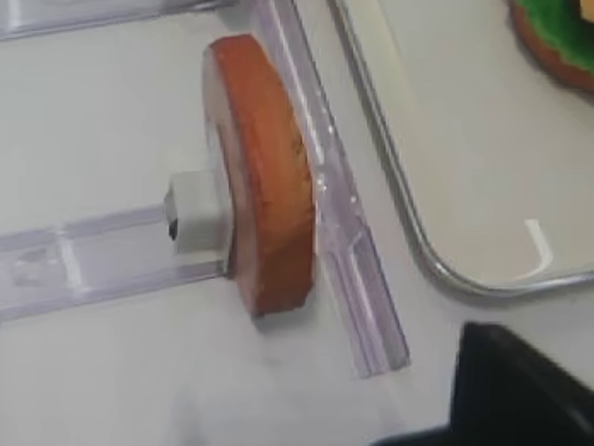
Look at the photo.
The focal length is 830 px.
**Let me know the depth of the surface at column 483, row 417. Tell me briefly.**
Approximately 11.2 centimeters.

**Let me know the depth of the surface at column 270, row 241. Tell me briefly.**
Approximately 25.1 centimeters.

**Let me know the depth of the surface at column 87, row 9. Tell me briefly.**
Approximately 36.7 centimeters.

**Let me know the depth of the surface at column 424, row 88. Tell me briefly.**
Approximately 37.7 centimeters.

**Let me know the depth of the surface at column 130, row 84. Tell me briefly.**
Approximately 35.6 centimeters.

**Let me know the depth of the surface at column 111, row 132. Tell me briefly.**
Approximately 34.6 centimeters.

